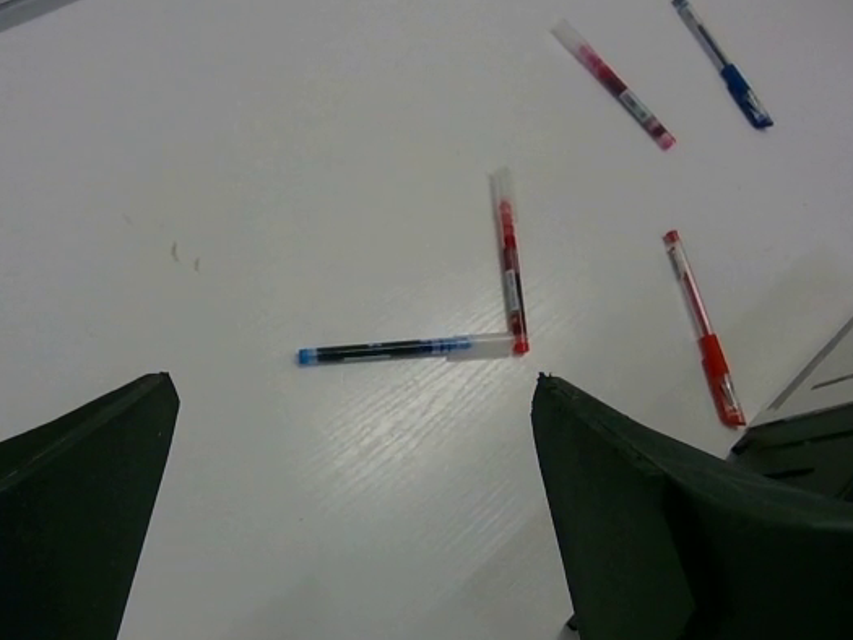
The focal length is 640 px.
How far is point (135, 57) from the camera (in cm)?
46.3
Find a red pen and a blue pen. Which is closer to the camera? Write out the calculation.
Red pen: at (715, 364), depth ~ 44.2 cm
Blue pen: at (744, 96), depth ~ 54.1 cm
Compare the depths: 44.2 < 54.1
Answer: red pen
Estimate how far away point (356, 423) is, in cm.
39.4
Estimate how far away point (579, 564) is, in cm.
11.6
